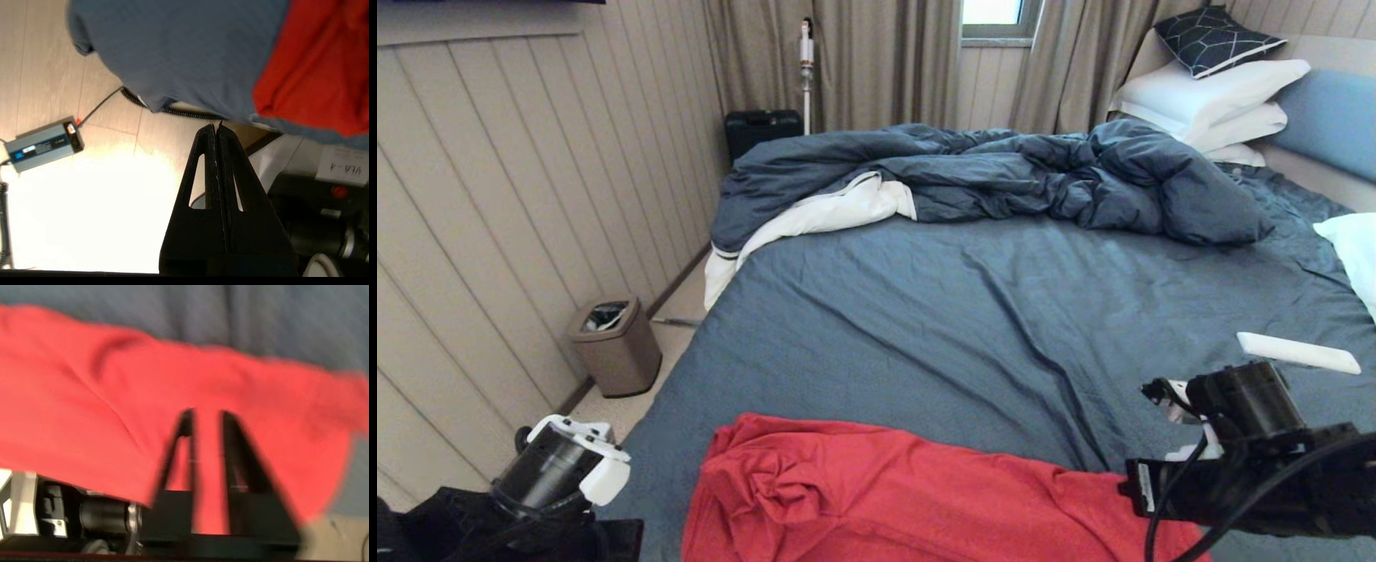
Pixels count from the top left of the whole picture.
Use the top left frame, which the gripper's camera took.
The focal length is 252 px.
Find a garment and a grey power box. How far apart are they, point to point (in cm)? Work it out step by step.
Garment: at (332, 69), depth ≈ 17.1 cm
Grey power box: at (43, 144), depth ≈ 79.1 cm
Difference in the image plane ≈ 56.3 cm
Depth difference = 79.1 - 17.1 = 62.0 cm
Straight-line distance = √(difference in the image plane² + depth difference²) = √(56.3² + 62.0²) = 83.7 cm
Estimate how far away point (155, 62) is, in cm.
22.9
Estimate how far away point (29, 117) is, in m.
0.801
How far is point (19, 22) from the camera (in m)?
0.733
